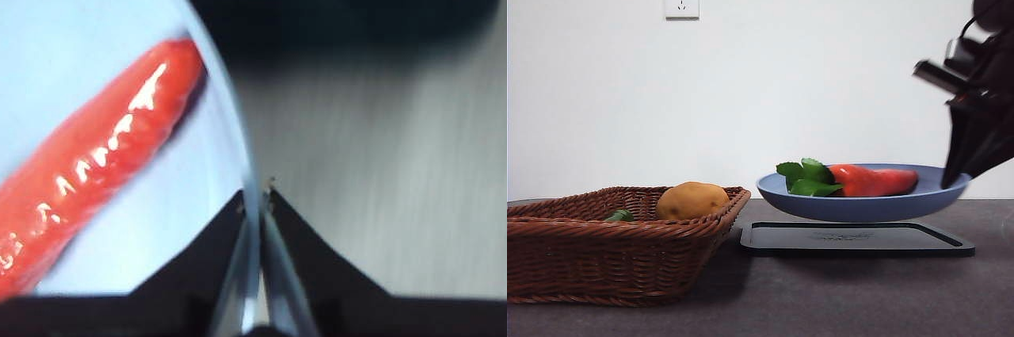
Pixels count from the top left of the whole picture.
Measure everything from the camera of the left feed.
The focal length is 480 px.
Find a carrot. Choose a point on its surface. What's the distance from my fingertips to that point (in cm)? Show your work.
Where the fingertips would meet: pixel (259, 224), depth ~ 12.3 cm
Carrot: pixel (67, 186), depth ~ 16.3 cm
Forward = object depth - fingertip depth = 16.3 - 12.3 = 4.0 cm
Right of the fingertips ~ -6.5 cm
Down from the fingertips ~ -0.4 cm
Total distance = sqrt(forward**2 + right**2 + down**2) = sqrt(4.0**2 + (-6.5)**2 + (-0.4)**2) = 7.6 cm
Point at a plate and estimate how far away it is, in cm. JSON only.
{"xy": [14, 15], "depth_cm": 17.5}
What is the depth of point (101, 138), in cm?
15.6
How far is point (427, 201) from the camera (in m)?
0.196
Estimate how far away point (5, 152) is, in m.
0.190
